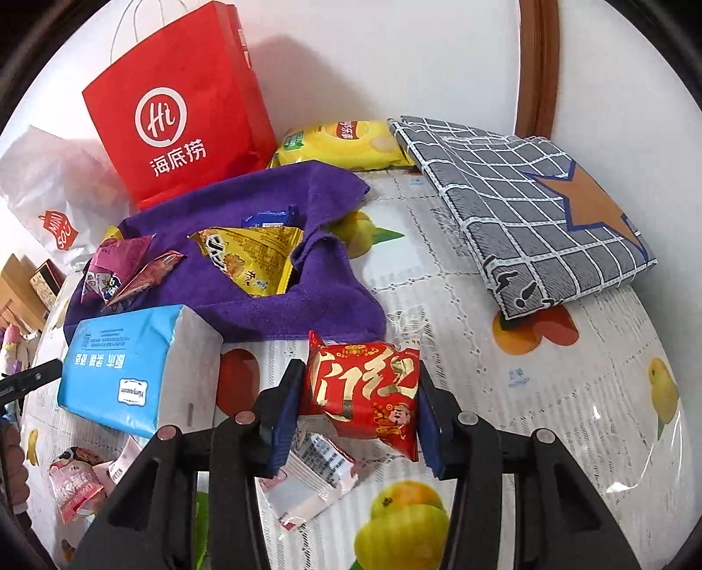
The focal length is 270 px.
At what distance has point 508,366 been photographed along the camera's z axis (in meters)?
0.154

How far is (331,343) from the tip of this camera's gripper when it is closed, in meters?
0.052

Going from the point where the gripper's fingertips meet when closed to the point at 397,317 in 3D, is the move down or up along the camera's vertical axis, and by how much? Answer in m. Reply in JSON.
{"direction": "up", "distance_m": 0.023}

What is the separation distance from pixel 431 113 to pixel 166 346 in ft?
1.566

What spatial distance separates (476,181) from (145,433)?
0.337 m

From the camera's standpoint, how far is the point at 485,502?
4.3 centimetres

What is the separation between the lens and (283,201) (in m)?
0.283

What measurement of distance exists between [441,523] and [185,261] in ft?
1.055

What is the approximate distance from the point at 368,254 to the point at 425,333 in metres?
0.086

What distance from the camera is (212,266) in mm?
239

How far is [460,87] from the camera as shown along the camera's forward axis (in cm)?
32.8

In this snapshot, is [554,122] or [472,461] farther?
[554,122]

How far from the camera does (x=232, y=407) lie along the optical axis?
15.9 cm

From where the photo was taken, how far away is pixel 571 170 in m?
0.258

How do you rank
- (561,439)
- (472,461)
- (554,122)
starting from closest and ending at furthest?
(472,461)
(561,439)
(554,122)

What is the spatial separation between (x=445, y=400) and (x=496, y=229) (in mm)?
158

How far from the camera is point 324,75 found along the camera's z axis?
0.302 metres

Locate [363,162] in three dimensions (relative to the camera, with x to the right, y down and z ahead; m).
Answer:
(0.009, -0.170, 0.307)

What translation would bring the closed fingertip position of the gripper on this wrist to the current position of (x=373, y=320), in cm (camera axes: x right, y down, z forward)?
(1.0, -2.2, 5.0)

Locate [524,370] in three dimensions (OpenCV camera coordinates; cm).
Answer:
(11.2, 4.8, 15.0)

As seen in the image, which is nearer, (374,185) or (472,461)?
(472,461)

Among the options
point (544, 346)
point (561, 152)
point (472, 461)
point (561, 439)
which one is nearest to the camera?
point (472, 461)

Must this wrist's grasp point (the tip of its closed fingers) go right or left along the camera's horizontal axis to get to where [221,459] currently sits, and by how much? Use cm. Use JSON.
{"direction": "left", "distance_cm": 3.7}

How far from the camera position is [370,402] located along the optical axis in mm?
91

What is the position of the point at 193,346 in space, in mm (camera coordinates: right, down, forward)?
(-103, 30, 147)

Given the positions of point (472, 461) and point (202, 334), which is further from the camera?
point (202, 334)

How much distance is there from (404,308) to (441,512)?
0.139m
